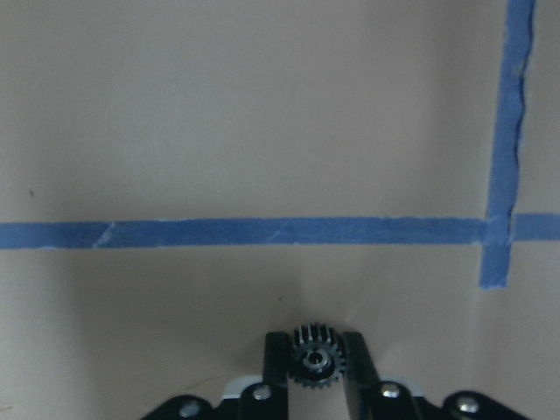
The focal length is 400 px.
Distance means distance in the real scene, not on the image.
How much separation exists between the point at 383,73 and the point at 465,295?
85 millimetres

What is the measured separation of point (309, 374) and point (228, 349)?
3.3 cm

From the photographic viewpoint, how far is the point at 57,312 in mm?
155

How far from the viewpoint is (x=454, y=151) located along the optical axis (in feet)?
0.448

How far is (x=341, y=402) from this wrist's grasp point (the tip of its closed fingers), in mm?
20

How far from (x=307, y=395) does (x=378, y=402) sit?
0.050 m

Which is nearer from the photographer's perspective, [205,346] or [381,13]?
[381,13]

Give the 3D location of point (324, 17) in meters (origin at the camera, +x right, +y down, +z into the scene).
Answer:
(0.013, -0.061, 0.128)

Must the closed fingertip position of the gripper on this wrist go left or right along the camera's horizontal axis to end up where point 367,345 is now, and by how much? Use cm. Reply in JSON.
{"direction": "right", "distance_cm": 2.0}

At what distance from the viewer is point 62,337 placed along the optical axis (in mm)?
157

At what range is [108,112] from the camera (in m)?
0.137

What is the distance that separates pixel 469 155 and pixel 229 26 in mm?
90

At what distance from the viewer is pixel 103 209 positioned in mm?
145

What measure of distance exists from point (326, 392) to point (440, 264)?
66 mm

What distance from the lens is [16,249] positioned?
149 millimetres

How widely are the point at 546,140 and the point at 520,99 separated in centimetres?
1.7

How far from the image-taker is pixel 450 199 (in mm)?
140

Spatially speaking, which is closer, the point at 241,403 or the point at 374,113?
the point at 241,403

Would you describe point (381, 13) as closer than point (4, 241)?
Yes

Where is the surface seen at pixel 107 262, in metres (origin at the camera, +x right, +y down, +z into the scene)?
(-0.065, 0.020, 0.149)

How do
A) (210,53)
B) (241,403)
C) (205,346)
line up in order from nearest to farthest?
(241,403), (210,53), (205,346)

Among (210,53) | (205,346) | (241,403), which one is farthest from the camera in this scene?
(205,346)

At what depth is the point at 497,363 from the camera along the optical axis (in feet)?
0.507

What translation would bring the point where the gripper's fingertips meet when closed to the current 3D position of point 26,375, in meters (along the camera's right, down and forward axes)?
(-0.115, 0.008, 0.001)

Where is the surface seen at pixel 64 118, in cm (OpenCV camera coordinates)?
(-7.5, -3.1, 13.8)

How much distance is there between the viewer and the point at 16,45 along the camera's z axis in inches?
5.22
